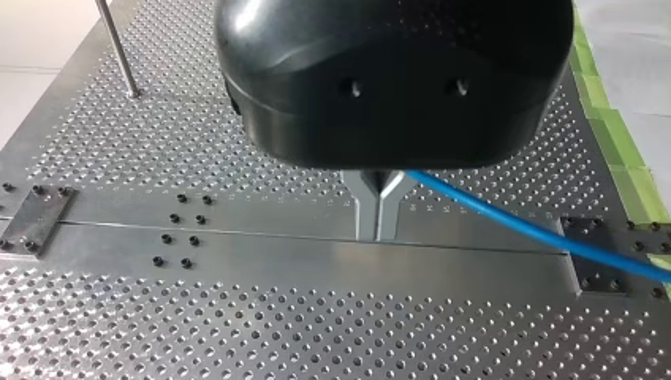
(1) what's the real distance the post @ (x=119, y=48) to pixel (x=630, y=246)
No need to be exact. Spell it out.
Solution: sixty-eight centimetres
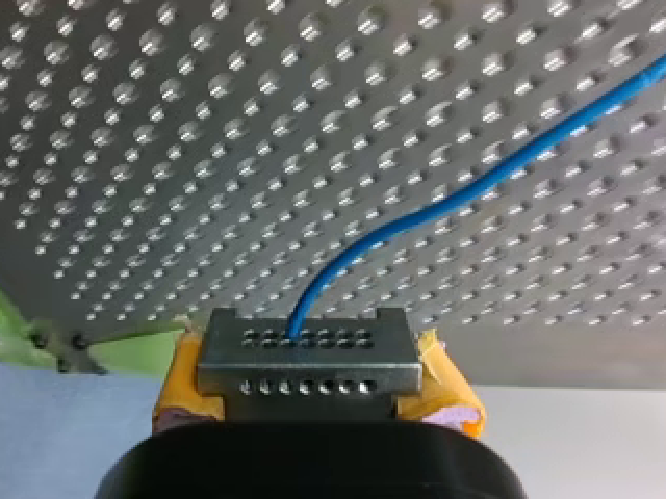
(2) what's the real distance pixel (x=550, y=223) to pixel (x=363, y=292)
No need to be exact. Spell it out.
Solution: ten centimetres
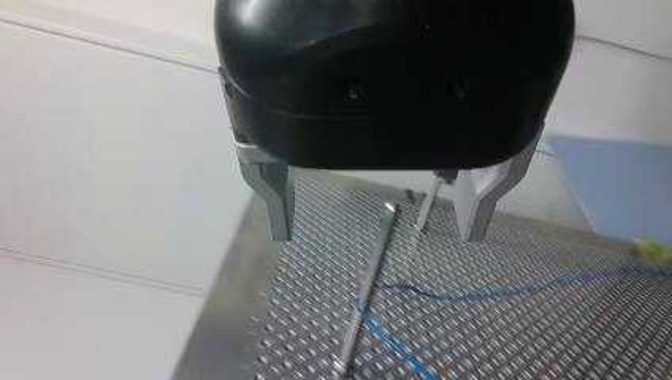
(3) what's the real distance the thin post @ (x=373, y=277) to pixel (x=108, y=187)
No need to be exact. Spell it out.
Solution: one hundred twenty centimetres
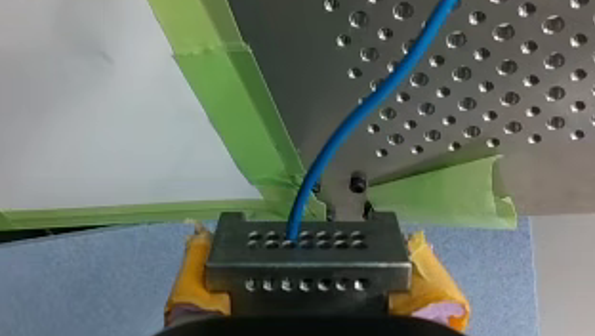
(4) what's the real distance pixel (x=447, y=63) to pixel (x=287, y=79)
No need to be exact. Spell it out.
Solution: eight centimetres
